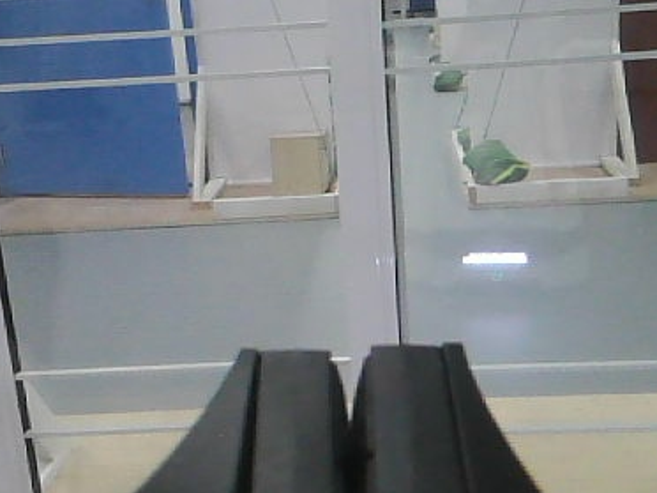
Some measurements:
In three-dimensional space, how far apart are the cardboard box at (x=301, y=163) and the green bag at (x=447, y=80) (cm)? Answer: 25.4 centimeters
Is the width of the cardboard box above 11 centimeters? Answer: nope
